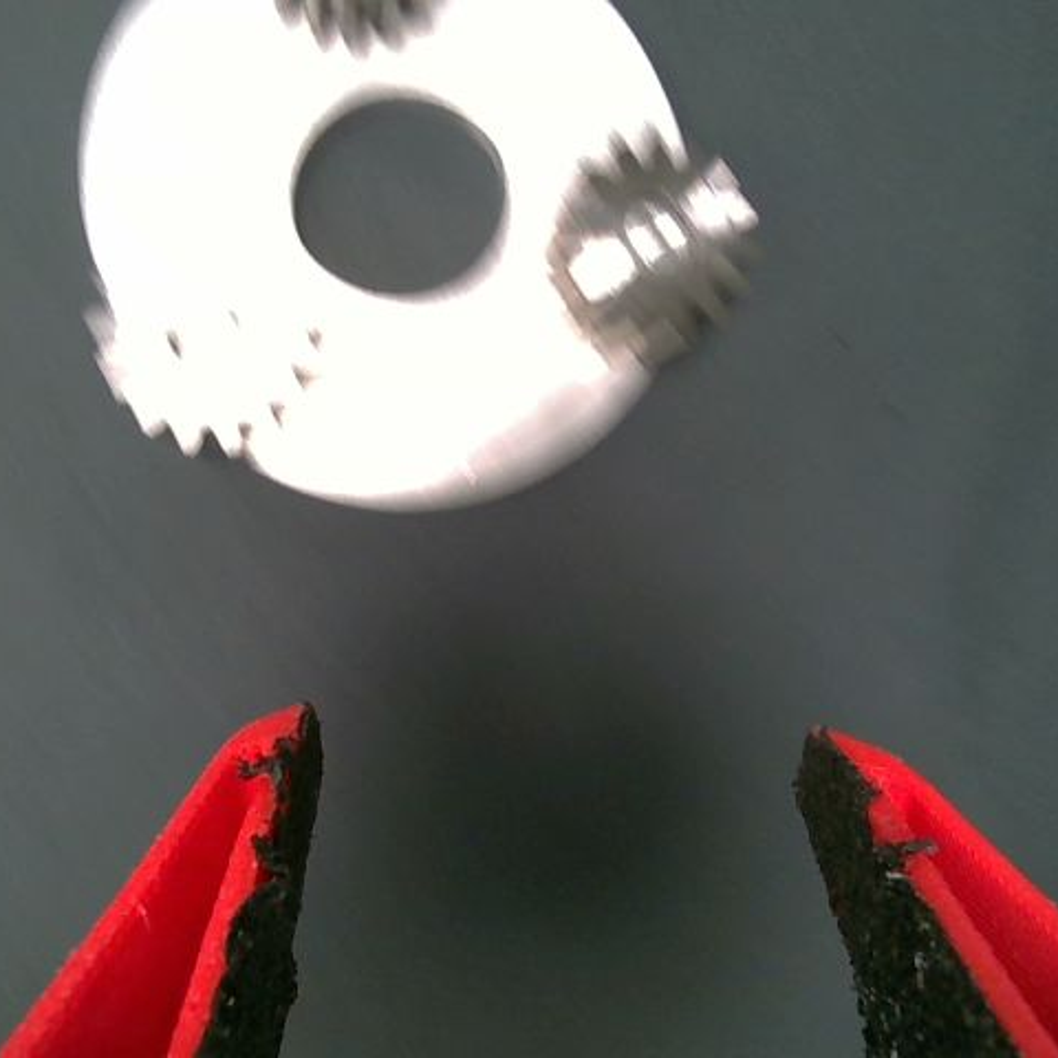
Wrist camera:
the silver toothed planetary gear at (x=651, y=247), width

About 0.041 meters.

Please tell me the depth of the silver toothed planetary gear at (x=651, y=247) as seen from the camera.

About 0.169 meters.

